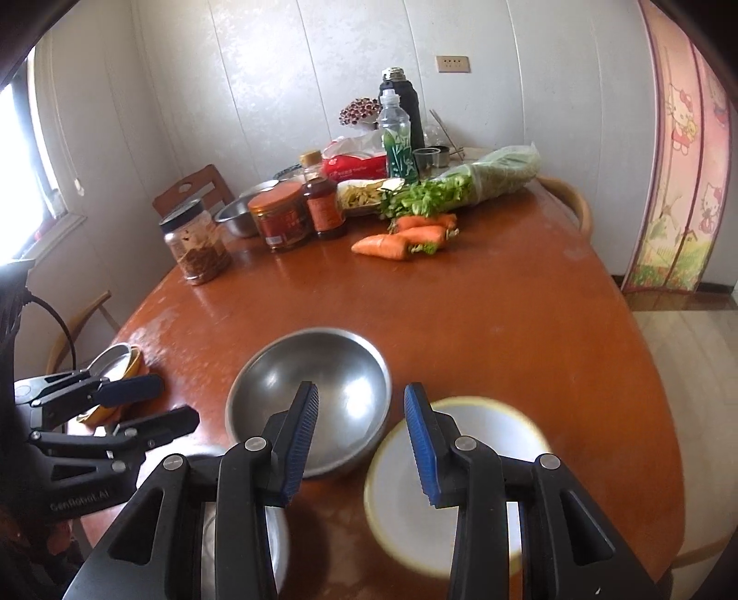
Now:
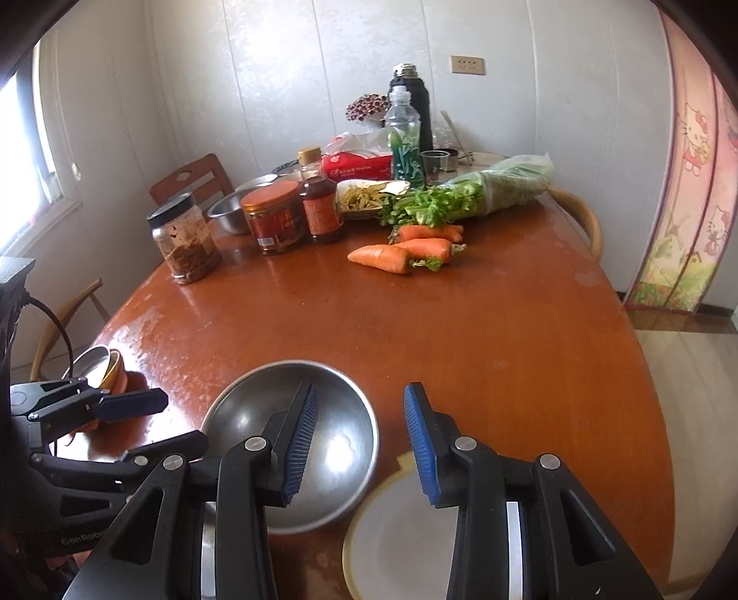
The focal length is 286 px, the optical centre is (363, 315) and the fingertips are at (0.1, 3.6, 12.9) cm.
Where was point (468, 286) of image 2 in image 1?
[465, 267]
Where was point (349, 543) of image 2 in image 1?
[372, 478]
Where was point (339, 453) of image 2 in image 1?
[354, 403]
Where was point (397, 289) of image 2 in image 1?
[399, 273]
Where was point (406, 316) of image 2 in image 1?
[409, 295]
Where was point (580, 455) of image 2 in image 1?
[580, 407]
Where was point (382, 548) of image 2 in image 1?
[401, 492]
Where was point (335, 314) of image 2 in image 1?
[343, 299]
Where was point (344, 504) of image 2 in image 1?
[364, 443]
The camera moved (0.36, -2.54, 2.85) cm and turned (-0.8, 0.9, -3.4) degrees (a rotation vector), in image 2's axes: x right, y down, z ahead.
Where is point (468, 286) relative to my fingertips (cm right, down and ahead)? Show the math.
In image 1: (465, 267)
Lens distortion: too large to triangulate
Depth by eye ≈ 32.1 cm
Right of the camera ≈ 12.4 cm
Down from the camera ≈ -3.5 cm
From the fingertips = (right, down, depth) - fingertips = (12.4, -3.5, 32.1) - (0.1, 3.6, 12.9) = (12.3, -7.1, 19.2) cm
Would closing now pinch that exact spot? no
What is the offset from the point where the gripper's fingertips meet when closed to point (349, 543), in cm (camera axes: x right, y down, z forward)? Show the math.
In image 1: (372, 478)
Lens distortion: too large to triangulate
Depth by eye ≈ 11.6 cm
Right of the camera ≈ -0.7 cm
Down from the camera ≈ 12.1 cm
From the fingertips = (right, down, depth) - fingertips = (-0.7, 12.1, 11.6) - (0.1, 3.6, 12.9) = (-0.8, 8.5, -1.3) cm
Would closing now pinch that exact spot? no
